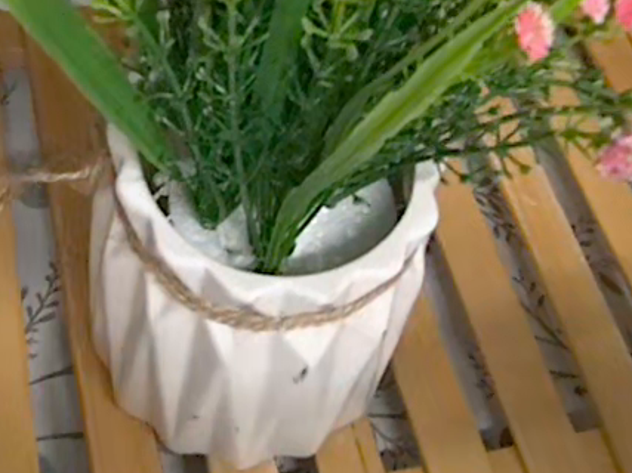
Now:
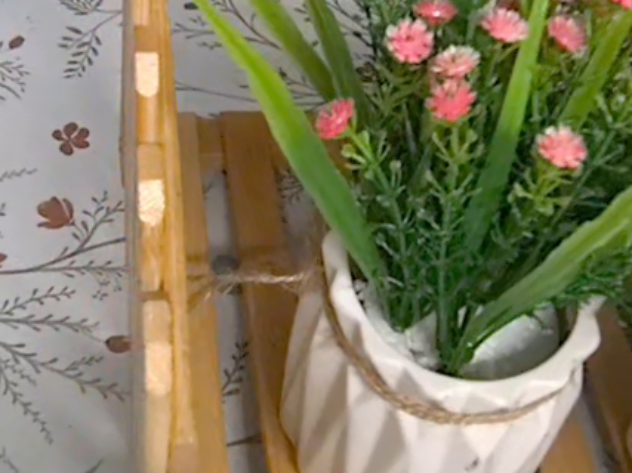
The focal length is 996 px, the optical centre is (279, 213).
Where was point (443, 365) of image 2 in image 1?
[258, 262]
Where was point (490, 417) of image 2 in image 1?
[315, 317]
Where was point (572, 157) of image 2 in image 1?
out of view
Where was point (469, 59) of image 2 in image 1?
out of view
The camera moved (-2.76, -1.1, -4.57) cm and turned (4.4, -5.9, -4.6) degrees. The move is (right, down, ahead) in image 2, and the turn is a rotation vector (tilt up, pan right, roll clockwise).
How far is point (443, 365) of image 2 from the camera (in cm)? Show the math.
Match in image 1: (258, 262)
Lens distortion: small, but non-square pixels can throw off triangulation
Depth ≈ 27.8 cm
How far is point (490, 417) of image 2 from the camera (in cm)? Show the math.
Match in image 1: (315, 317)
Lens distortion: small, but non-square pixels can throw off triangulation
Depth ≈ 26.9 cm
